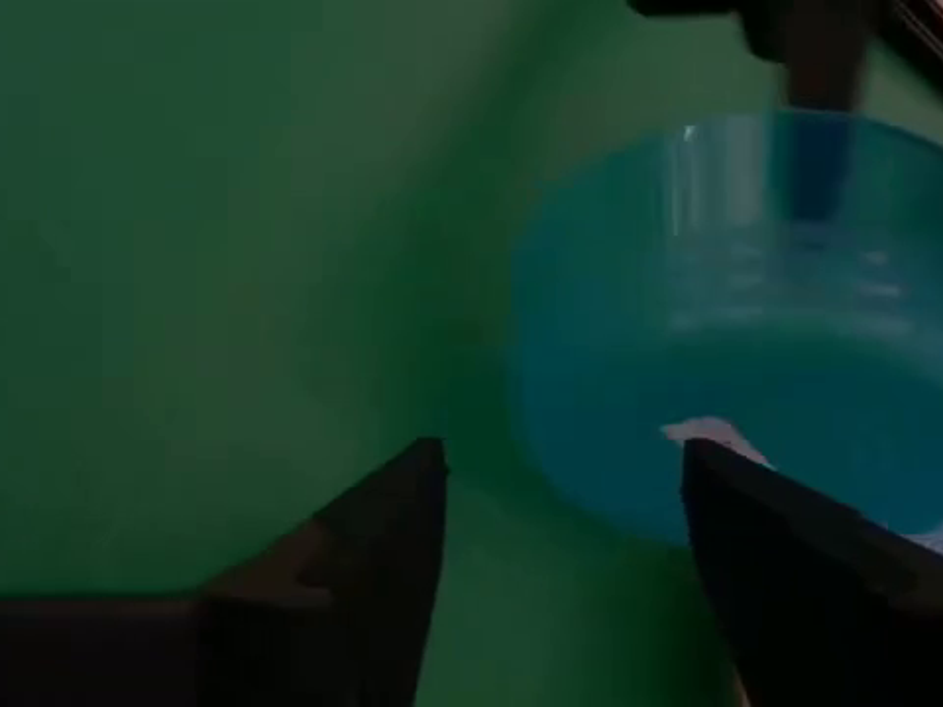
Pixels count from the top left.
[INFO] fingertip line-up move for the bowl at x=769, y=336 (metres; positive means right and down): +0.034, -0.022
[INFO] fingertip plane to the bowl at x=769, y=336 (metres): 0.008
